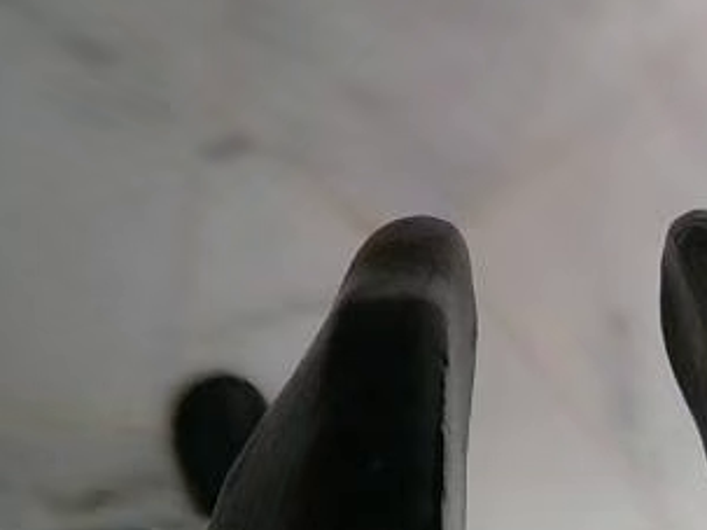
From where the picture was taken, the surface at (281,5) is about 77.0 centimeters away.
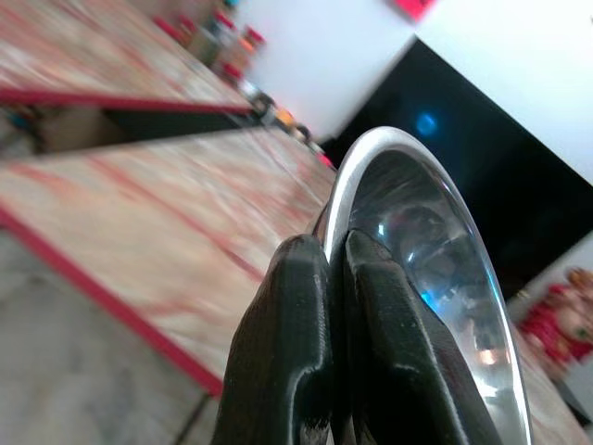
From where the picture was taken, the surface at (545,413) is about 68.8 centimeters away.
